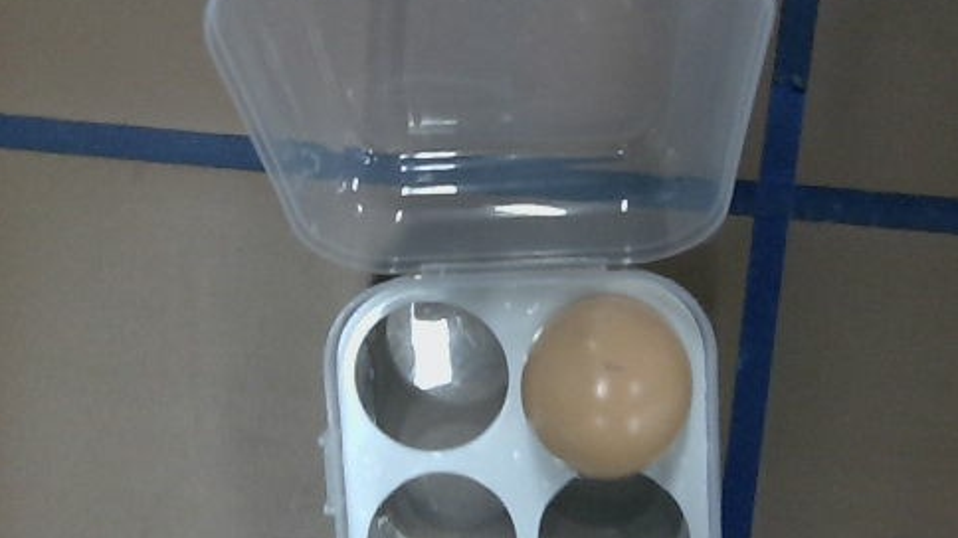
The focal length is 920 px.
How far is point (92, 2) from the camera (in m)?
0.263
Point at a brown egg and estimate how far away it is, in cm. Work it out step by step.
Pixel: (608, 364)
Endpoints: (547, 324), (668, 445)
Apparent size = sqrt((668 - 547)^2 + (445 - 324)^2) = 171 px
Physical size: about 4.0 cm
Depth = focal length * physical size / apparent size = 920 * 4.0 / 171 = 21.5 cm
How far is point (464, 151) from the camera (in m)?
0.262
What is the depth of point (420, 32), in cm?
25.9
